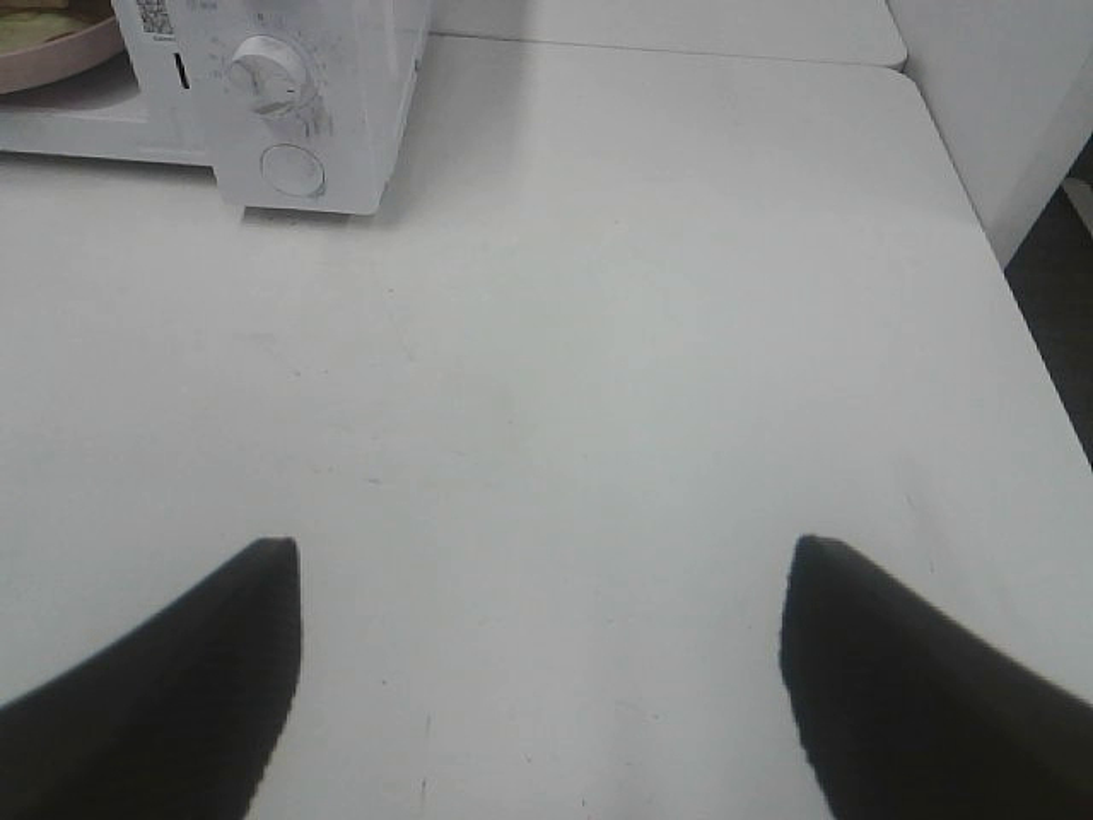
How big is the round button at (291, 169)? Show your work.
Actual size ≈ 3.6 cm
Edges: (262, 169), (323, 169)
Size in the image = 323 − 262 = 61 px
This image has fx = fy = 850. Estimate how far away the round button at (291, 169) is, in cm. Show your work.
Depth = focal length × actual size ÷ size in the image = 850 × 3.6 ÷ 61 = 50.2 cm
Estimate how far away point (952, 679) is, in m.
0.08
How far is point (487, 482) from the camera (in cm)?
42.1
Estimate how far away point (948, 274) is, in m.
0.54
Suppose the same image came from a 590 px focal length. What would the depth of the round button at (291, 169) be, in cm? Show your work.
Depth = focal length × actual size ÷ size in the image = 590 × 3.6 ÷ 61 = 34.8 cm
